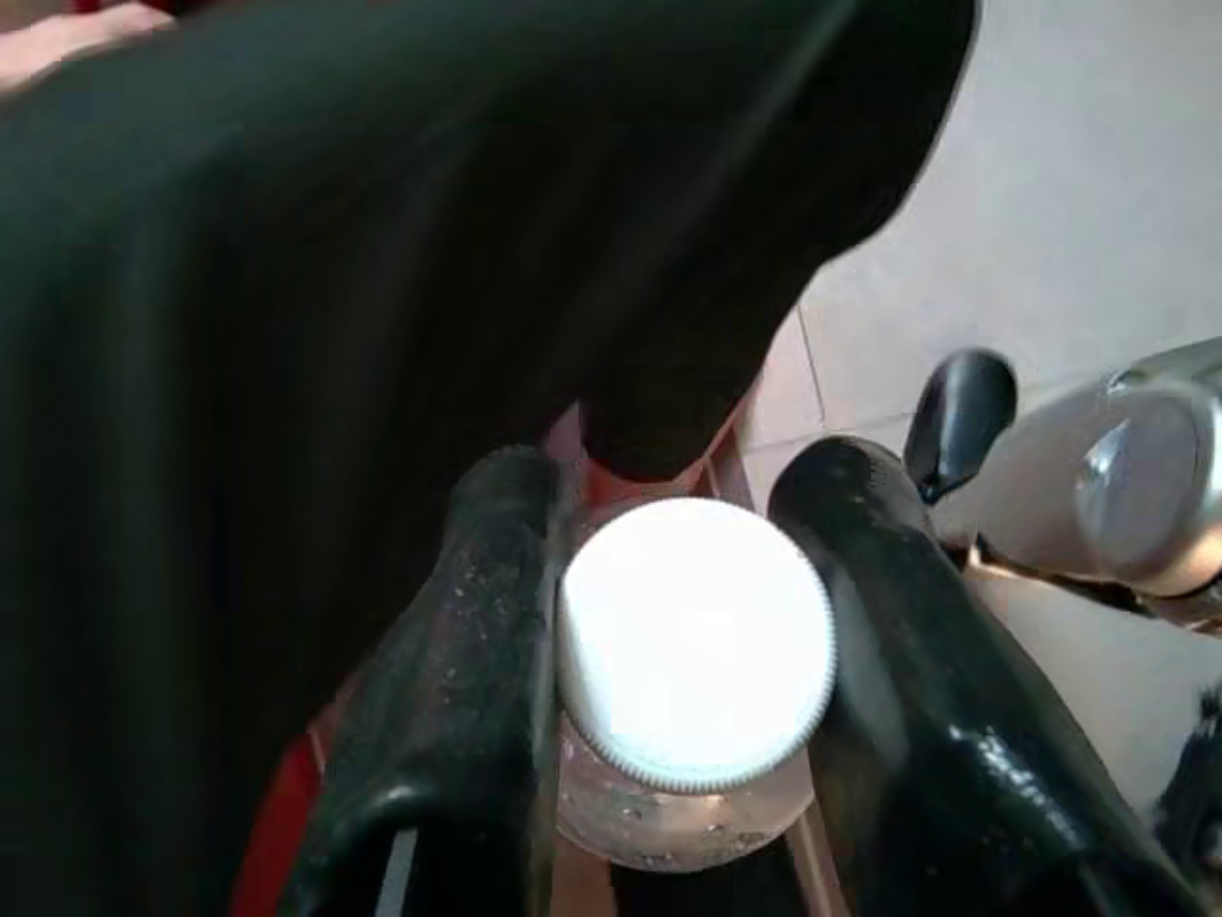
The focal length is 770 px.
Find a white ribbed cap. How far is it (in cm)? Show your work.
Pixel: (697, 639)
Endpoints: (695, 499), (695, 791)
Size in the image = 791 - 499 = 292 px
True size ≈ 2.8 cm
Depth = focal length * true size / size in the image = 770 * 2.8 / 292 = 7.4 cm
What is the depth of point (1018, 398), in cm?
64.2
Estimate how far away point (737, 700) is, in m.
0.070
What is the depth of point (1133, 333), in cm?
62.1
